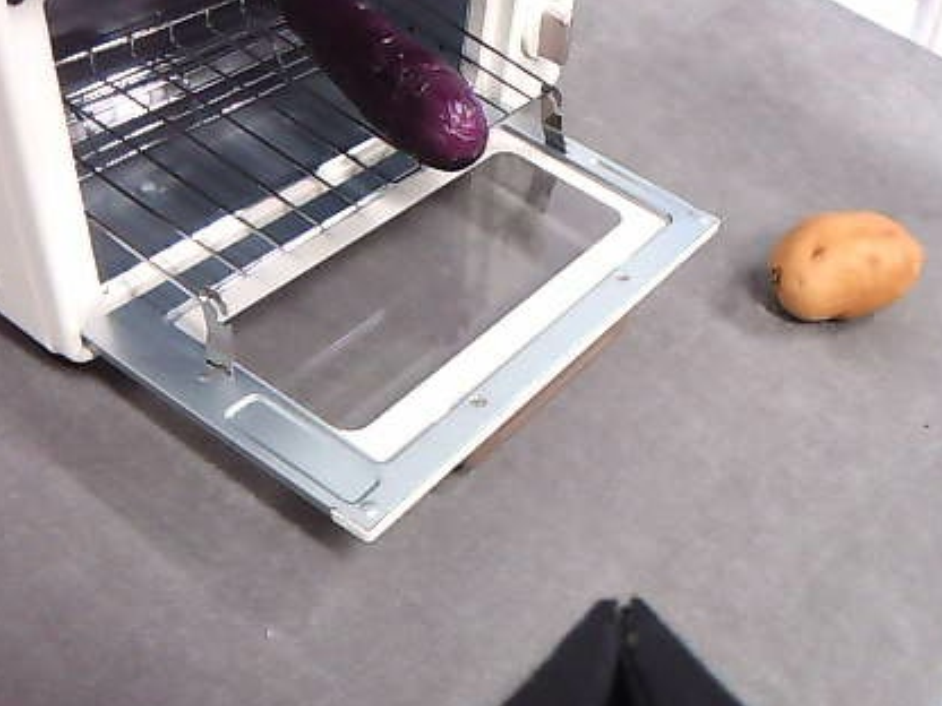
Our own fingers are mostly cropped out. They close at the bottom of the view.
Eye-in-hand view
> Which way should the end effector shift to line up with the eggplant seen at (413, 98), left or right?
left
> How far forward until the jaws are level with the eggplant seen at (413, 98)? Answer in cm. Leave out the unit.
39.8
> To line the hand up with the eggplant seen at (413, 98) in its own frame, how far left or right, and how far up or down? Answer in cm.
left 9.7, up 4.7
